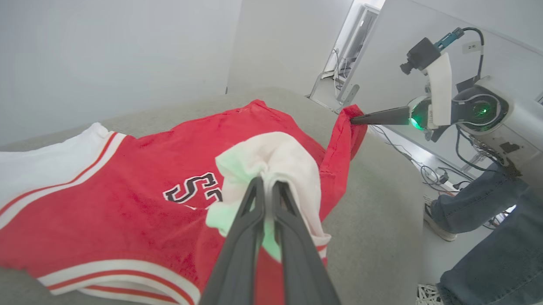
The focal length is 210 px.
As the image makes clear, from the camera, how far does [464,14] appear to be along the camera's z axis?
1.198 m

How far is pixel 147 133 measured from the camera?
0.304 m

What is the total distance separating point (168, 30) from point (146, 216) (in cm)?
46.0

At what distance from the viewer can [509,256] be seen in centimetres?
46.7

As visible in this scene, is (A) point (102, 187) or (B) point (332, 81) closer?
(A) point (102, 187)

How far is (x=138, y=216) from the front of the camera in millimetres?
202

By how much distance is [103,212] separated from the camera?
0.641 ft

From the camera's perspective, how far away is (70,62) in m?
0.377

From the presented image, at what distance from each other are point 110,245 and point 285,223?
18.3 centimetres

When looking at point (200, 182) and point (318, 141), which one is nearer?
point (200, 182)

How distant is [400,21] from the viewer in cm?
135.9

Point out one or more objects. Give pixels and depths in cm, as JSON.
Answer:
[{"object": "pale wall", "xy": [102, 53], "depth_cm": 41.3}]

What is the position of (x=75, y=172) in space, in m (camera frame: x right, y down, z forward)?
(-0.209, 0.021, 0.222)

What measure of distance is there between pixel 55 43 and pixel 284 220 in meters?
0.498

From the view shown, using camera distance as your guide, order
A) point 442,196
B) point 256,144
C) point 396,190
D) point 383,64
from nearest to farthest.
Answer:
1. point 256,144
2. point 396,190
3. point 442,196
4. point 383,64

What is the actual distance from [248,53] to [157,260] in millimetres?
838

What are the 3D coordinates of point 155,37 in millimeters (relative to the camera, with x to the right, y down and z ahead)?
(-255, -256, 479)

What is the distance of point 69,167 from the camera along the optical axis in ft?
0.735
